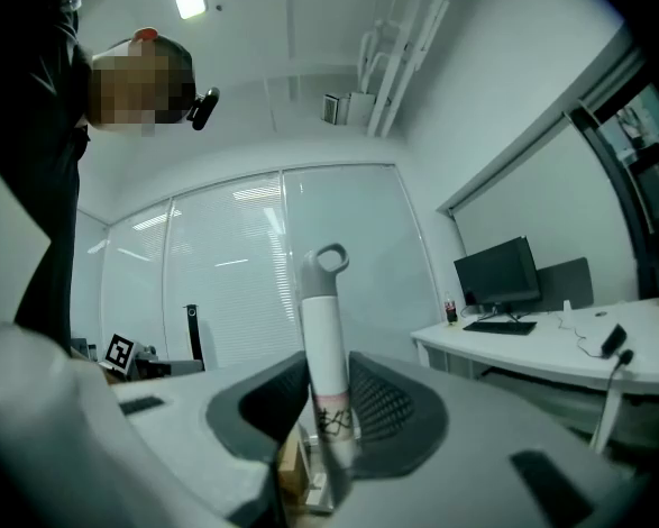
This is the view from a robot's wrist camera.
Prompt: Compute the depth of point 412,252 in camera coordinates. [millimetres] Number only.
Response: 1337

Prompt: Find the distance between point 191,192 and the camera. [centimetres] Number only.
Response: 133.1

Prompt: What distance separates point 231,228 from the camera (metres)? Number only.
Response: 1.272

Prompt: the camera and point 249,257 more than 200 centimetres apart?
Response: Nope.

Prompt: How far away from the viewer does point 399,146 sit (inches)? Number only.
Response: 63.9

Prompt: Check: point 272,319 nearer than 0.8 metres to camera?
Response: Nope.

